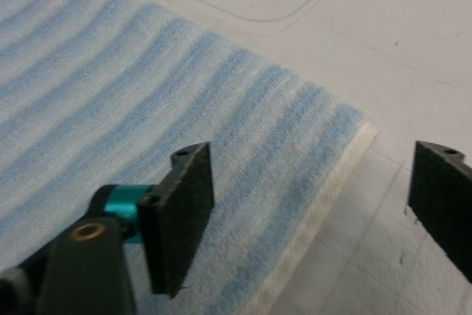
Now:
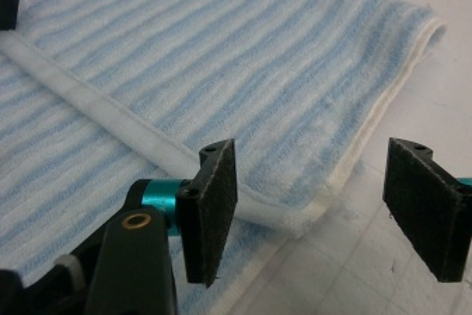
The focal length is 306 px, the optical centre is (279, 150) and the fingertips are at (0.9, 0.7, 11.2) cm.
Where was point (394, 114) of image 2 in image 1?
[397, 92]
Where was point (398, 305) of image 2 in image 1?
[408, 300]
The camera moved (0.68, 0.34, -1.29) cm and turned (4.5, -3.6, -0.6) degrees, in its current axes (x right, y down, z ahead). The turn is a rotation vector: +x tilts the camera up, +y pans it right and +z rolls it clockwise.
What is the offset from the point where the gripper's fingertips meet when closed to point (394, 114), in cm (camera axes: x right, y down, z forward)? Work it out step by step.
Same point in image 1: (397, 92)
Lens distortion: small
Corrected for the turn = (397, 92) rotated by (-4.5, 3.6, 0.6) degrees = (419, 117)
Parallax in x = 419 - 394 = 25 px
Pixels from centre = 419 - 279 = 140 px
Depth = (focal length * move right - pixels from centre * move ahead) / parallax = (306 * 0.68 - 140 * (-1.29)) / 25 = (208.08 - (-180.6)) / 25 = 388.68 / 25 = 15.5 cm
Right of the camera = (x - centre x) * depth / focal length = (394 - 279) * 15.5 / 306 = 5.8 cm
Down from the camera = (y - centre y) * depth / focal length = (114 - 150) * 15.5 / 306 = -1.8 cm
From the fingertips = (right, down, depth) - fingertips = (5.8, -1.8, 15.5) - (0.9, 0.7, 11.2) = (4.9, -2.5, 4.3) cm
Between the fingers? no
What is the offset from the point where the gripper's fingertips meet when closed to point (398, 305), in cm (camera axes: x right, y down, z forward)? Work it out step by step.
Same point in image 1: (408, 300)
Lens distortion: small
Corrected for the turn = (408, 300) rotated by (-4.5, 3.6, 0.6) degrees = (436, 338)
Parallax in x = 436 - 398 = 38 px
Pixels from centre = 436 - 279 = 157 px
Depth = (focal length * move right - pixels from centre * move ahead) / parallax = (306 * 0.68 - 157 * (-1.29)) / 38 = (208.08 - (-202.53)) / 38 = 410.61 / 38 = 10.8 cm
Right of the camera = (x - centre x) * depth / focal length = (398 - 279) * 10.8 / 306 = 4.2 cm
Down from the camera = (y - centre y) * depth / focal length = (305 - 150) * 10.8 / 306 = 5.5 cm
From the fingertips = (right, down, depth) - fingertips = (4.2, 5.5, 10.8) - (0.9, 0.7, 11.2) = (3.3, 4.8, -0.4) cm
Between the fingers? no
